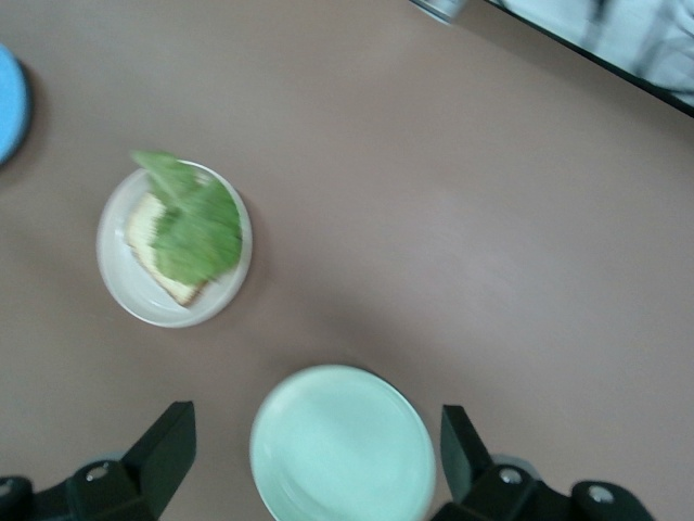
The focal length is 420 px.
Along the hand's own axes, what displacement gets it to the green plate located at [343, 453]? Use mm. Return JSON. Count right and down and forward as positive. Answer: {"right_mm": 6, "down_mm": 187, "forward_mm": 283}
